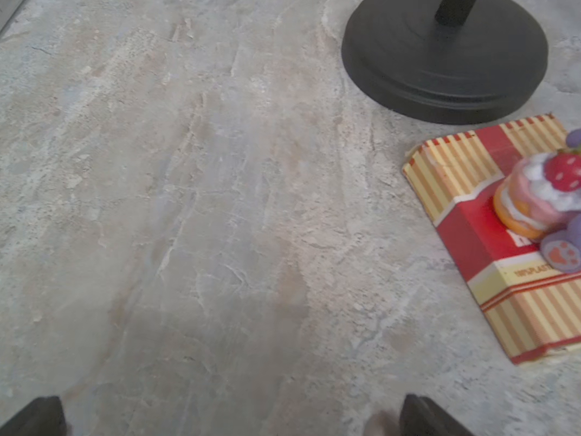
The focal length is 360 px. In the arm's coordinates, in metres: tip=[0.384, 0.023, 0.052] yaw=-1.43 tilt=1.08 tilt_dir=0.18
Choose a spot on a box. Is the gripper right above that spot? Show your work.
Box: pixel (549, 312)
Where the gripper would land: (246, 417)
Gap right in the picture ≈ 0.108 m
Gap up in the picture ≈ 0.028 m
Picture right, in the arm's axes = (cos(yaw), sin(yaw)) = (cos(-1.43), sin(-1.43)) = (0.140, -0.990)
Picture up, in the arm's axes = (-sin(yaw), cos(yaw)) = (0.990, 0.140)
Move = gap right × picture right + gap up × picture up = 0.108 × (0.140, -0.990) + 0.028 × (0.990, 0.140) = (0.043, -0.103) m
Goal = tip + move = (0.384, 0.023) + (0.043, -0.103) = (0.427, -0.080) m
Distance to move = √(0.043² + (-0.103)²) = 0.112 m
Lined up (within 0.02 m)? 0.112 ≥ 0.02, so no
